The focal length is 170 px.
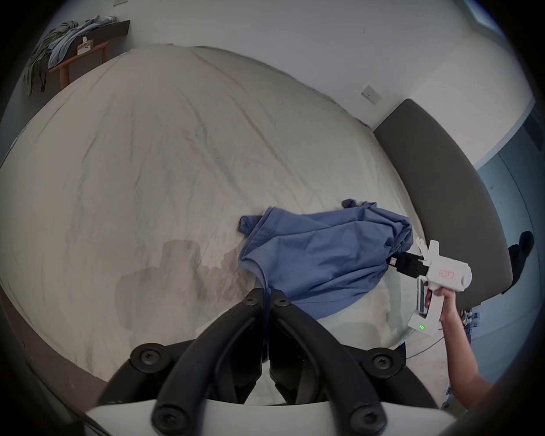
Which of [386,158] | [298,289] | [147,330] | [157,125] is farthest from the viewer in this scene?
[386,158]

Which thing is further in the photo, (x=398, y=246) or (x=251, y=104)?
(x=251, y=104)

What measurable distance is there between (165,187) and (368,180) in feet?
2.22

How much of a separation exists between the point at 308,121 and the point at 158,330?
2.439ft

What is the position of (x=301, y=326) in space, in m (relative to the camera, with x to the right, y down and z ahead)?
(0.014, 0.051, 0.067)

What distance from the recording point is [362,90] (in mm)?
926

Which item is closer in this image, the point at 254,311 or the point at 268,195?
the point at 254,311

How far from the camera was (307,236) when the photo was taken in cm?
27.9

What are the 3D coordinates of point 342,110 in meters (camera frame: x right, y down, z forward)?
(0.534, -0.813, 1.019)

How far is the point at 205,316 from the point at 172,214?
155 millimetres

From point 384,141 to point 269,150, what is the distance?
1.25m

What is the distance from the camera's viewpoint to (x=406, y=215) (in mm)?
670

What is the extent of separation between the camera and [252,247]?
0.25m

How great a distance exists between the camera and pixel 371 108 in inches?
41.13

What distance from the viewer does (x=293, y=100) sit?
0.64m

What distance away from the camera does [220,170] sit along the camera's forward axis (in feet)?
0.97

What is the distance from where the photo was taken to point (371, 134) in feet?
3.62

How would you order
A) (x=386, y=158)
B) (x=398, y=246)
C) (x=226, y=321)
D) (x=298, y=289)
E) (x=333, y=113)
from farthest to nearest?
(x=386, y=158)
(x=333, y=113)
(x=398, y=246)
(x=298, y=289)
(x=226, y=321)

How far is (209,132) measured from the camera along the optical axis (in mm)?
324

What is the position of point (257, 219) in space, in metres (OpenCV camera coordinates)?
(-0.026, 0.002, 0.276)

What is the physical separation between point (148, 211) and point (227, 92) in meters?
0.48

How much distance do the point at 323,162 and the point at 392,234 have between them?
28.7cm

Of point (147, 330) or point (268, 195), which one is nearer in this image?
point (147, 330)
